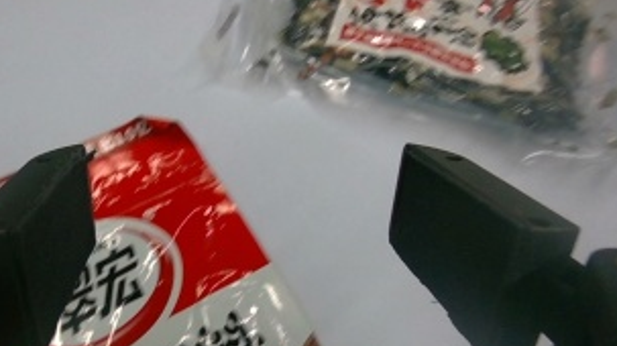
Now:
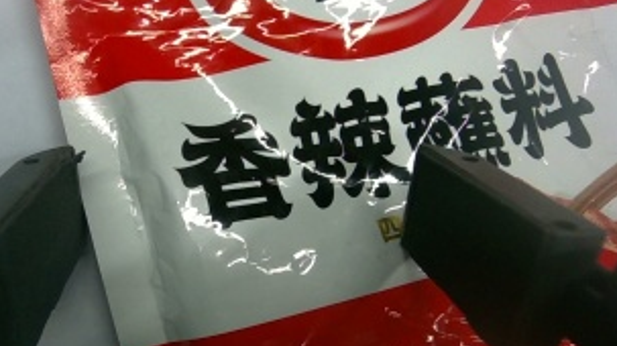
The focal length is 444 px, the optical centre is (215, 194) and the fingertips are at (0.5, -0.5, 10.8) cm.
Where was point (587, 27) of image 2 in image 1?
[253, 285]
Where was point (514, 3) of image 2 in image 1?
[199, 289]
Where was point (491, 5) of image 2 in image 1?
[186, 295]
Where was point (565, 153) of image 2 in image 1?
out of view
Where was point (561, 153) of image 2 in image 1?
out of view
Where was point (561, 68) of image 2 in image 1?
[238, 319]
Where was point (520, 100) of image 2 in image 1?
out of view
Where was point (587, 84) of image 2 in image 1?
[254, 324]
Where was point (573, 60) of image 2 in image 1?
[244, 311]
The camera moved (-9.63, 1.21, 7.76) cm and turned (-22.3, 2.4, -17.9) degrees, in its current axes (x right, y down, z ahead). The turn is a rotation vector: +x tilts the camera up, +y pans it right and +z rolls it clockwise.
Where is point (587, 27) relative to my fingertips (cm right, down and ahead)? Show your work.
Same point in image 1: (253, 285)
Lens distortion: small
With the camera's turn undone = (253, 285) rotated by (22.3, -2.4, 17.9) degrees = (232, 117)
Parallax in x = 232 - 587 = -355 px
Pixels from centre = 232 - 215 = 17 px
Depth = (focal length * move right - pixels from centre * move ahead) / parallax = (444 * (-9.63) - 17 * 7.76) / (-355) = (-4275.72 - 131.92) / (-355) = -4407.64 / (-355) = 12.4 cm
Right of the camera = (x - centre x) * depth / focal length = (587 - 215) * 12.4 / 444 = 10.4 cm
Down from the camera = (y - centre y) * depth / focal length = (27 - 194) * 12.4 / 444 = -4.7 cm
Offset = (right, down, depth) - fingertips = (10.4, -4.7, 12.4) - (0.5, -0.5, 10.8) = (9.9, -4.2, 1.6) cm
Would closing now pinch that exact spot? no
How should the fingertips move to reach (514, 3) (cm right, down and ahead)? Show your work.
Same point in image 1: (199, 289)
Lens distortion: small
With the camera's turn undone = (199, 289) rotated by (22.3, -2.4, 17.9) degrees = (179, 104)
Parallax in x = 179 - 514 = -335 px
Pixels from centre = 179 - 215 = -36 px
Depth = (focal length * move right - pixels from centre * move ahead) / parallax = (444 * (-9.63) - (-36) * 7.76) / (-335) = (-4275.72 - (-279.36)) / (-335) = -3996.36 / (-335) = 11.9 cm
Right of the camera = (x - centre x) * depth / focal length = (514 - 215) * 11.9 / 444 = 8.0 cm
Down from the camera = (y - centre y) * depth / focal length = (3 - 194) * 11.9 / 444 = -5.1 cm
Offset = (right, down, depth) - fingertips = (8.0, -5.1, 11.9) - (0.5, -0.5, 10.8) = (7.5, -4.6, 1.1) cm
Would closing now pinch that exact spot? no
